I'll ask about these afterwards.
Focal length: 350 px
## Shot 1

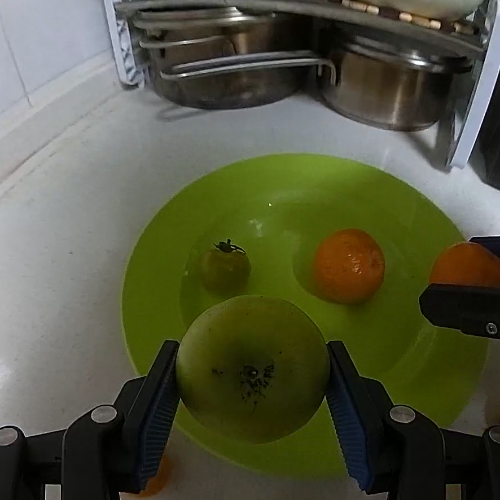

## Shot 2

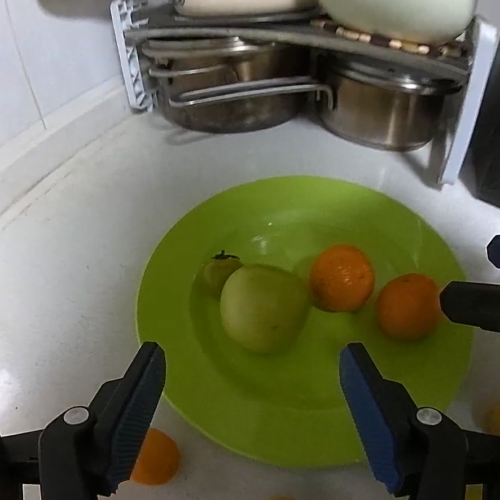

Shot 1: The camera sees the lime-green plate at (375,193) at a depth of 239 mm.
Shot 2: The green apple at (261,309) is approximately 47 mm in width.
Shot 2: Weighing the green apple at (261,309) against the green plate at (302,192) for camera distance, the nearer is the green apple.
